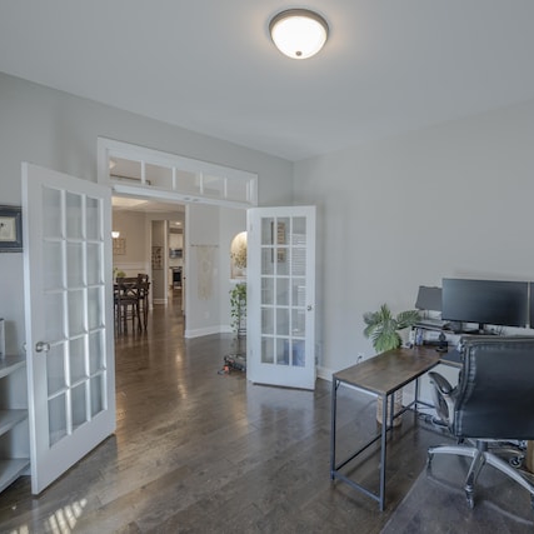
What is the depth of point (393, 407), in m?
3.211
